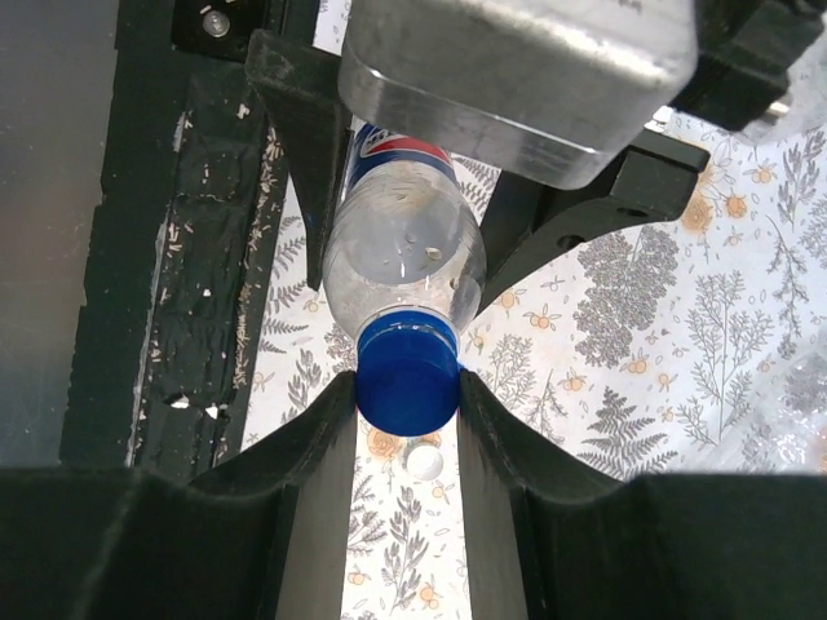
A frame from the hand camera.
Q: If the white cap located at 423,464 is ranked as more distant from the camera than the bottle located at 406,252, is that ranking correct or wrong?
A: correct
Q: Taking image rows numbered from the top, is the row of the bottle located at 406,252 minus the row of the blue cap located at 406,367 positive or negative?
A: negative
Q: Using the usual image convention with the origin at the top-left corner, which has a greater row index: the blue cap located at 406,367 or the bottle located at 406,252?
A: the blue cap
